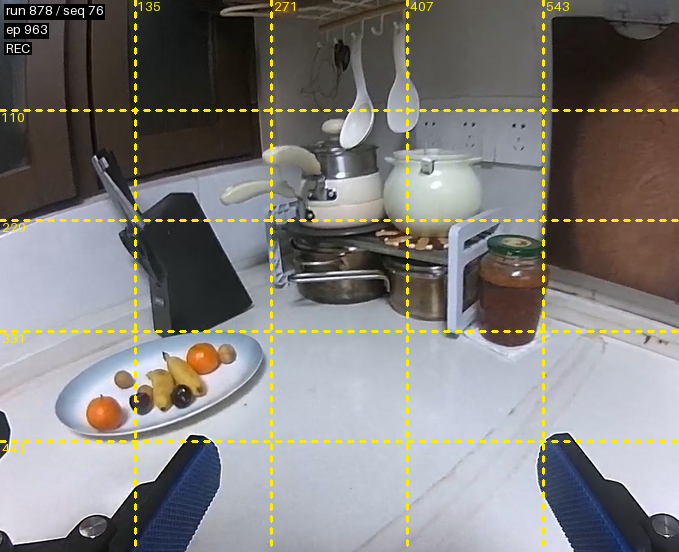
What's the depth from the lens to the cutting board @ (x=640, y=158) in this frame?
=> approx. 44.2 centimeters
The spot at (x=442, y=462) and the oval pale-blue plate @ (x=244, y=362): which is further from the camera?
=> the oval pale-blue plate @ (x=244, y=362)
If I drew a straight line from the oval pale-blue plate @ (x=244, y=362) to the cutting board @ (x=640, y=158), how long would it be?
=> approx. 62.0 centimeters
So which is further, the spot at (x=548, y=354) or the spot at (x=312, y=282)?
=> the spot at (x=312, y=282)
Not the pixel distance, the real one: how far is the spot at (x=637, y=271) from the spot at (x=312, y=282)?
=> approx. 53.6 centimeters
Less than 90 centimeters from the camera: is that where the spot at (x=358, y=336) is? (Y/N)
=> Y
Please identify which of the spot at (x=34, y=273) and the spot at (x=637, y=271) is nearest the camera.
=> the spot at (x=637, y=271)
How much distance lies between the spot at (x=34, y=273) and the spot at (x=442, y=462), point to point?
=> approx. 67.3 centimeters
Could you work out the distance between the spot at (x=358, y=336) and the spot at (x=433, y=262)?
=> approx. 16.1 centimeters
